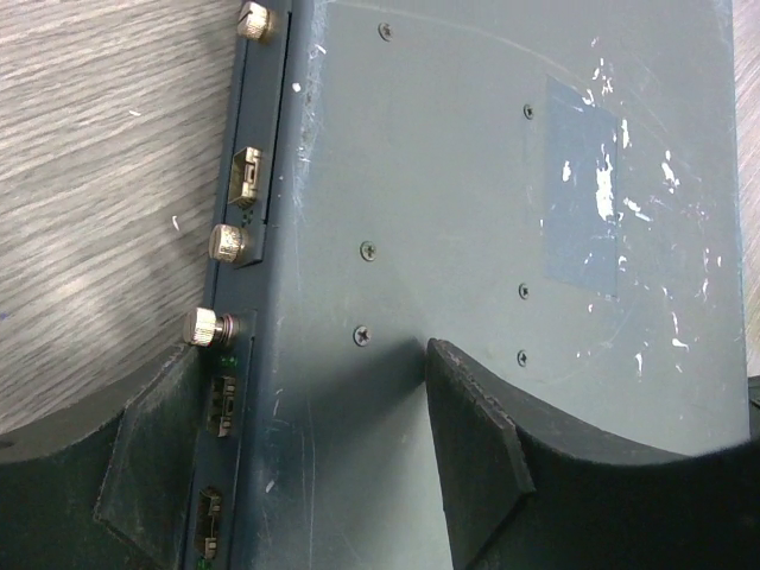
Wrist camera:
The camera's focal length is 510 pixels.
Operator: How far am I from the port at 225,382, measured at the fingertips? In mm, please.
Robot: 29
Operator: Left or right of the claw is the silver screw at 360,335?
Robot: right
